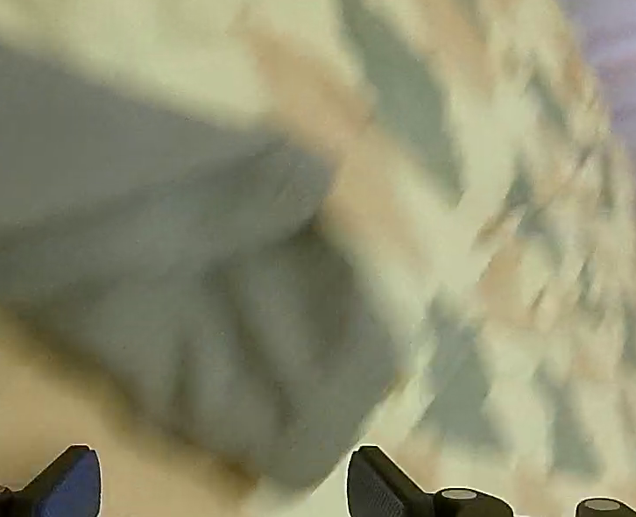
(1) How far is point x=573, y=425 from where the picture was taken? Answer in millimeters. Just the number.
Solution: 713
(2) For this image, determine the depth of point x=596, y=372. Answer in millimeters. Just the number.
Solution: 835
(3) distance camera point x=151, y=158
Answer in millimeters. Just the number.
Solution: 248
(4) If I'm looking through this camera, how far away is point x=349, y=102? Answer in millimeters. Just the number.
Solution: 402
(5) please estimate depth for point x=419, y=369
Answer in millimeters. Just the number.
Solution: 412
(6) depth of point x=42, y=341
Answer in millimeters. Just the number.
Solution: 206
